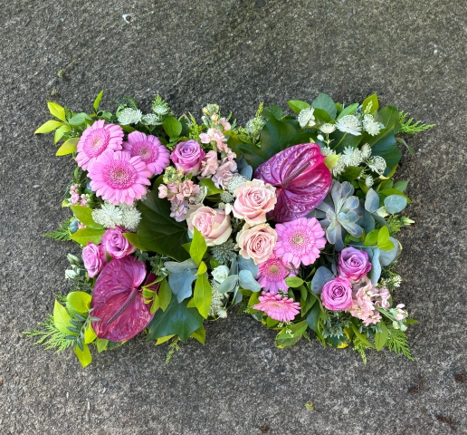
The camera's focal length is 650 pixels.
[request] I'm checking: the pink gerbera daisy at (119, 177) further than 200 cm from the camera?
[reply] no
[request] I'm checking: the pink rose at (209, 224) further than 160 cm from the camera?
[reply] no
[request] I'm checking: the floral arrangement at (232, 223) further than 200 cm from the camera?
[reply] no
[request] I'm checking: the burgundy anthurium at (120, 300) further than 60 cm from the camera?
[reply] yes
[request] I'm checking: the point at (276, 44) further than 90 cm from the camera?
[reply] yes
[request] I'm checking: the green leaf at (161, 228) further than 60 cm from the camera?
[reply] yes
